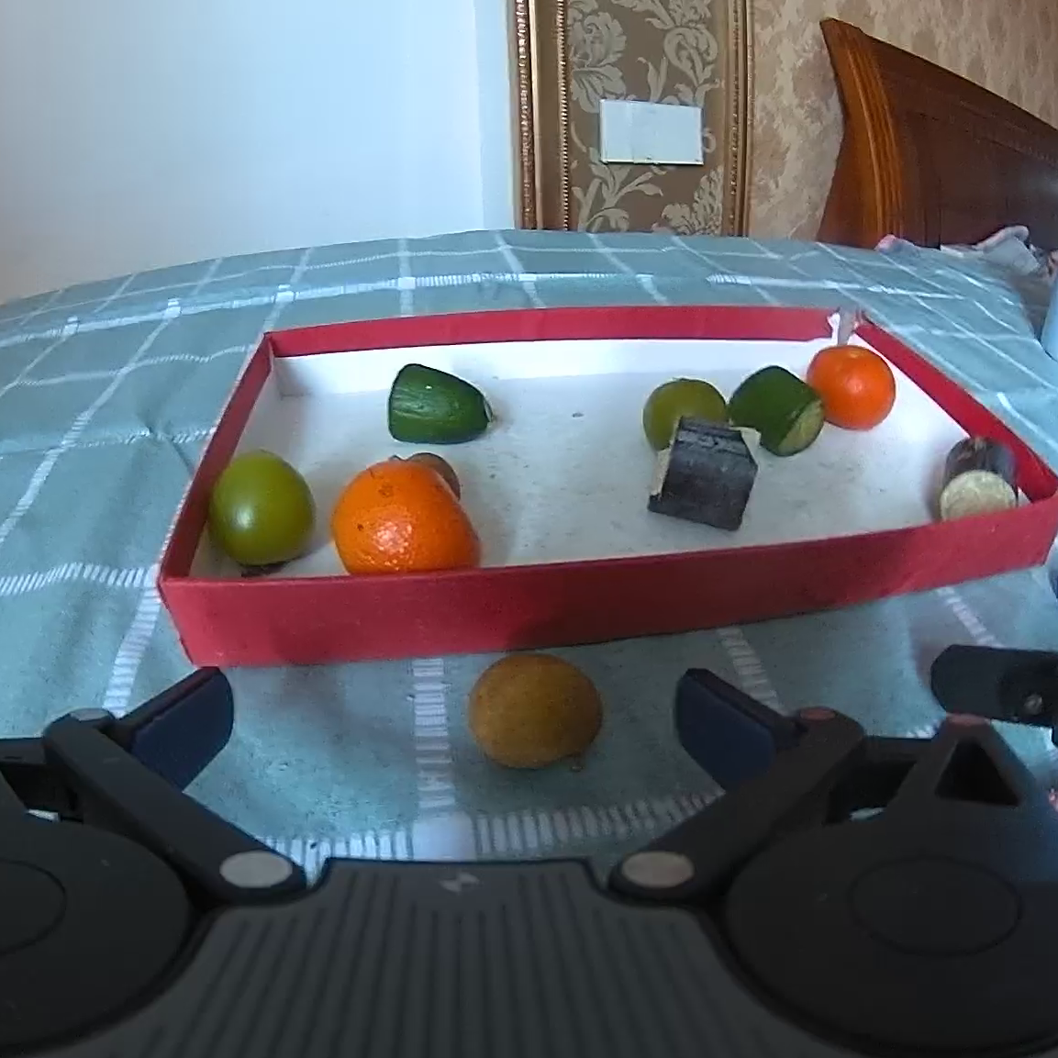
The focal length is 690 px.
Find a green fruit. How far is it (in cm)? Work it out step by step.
Pixel: (261, 508)
Endpoints: (208, 511), (316, 511)
Span in pixels = 316 - 208 = 108 px
Physical span ≈ 3.4 cm
Depth = focal length * physical span / span in pixels = 690 * 3.4 / 108 = 21.7 cm
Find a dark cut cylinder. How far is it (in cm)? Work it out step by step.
Pixel: (704, 487)
Endpoints: (693, 522), (718, 424)
Span in pixels = sqrt((718 - 693)^2 + (522 - 424)^2) = 101 px
Physical span ≈ 3.4 cm
Depth = focal length * physical span / span in pixels = 690 * 3.4 / 101 = 23.2 cm
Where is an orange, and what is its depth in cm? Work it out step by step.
Pixel: (404, 519)
Endpoints: (330, 523), (463, 509)
Span in pixels = sqrt((463 - 330)^2 + (523 - 509)^2) = 134 px
Physical span ≈ 3.6 cm
Depth = focal length * physical span / span in pixels = 690 * 3.6 / 134 = 18.5 cm
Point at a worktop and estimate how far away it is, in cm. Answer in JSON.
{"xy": [16, 441], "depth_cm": 31.3}
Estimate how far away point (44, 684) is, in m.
0.177
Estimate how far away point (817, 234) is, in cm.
107.3
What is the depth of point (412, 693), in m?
0.178
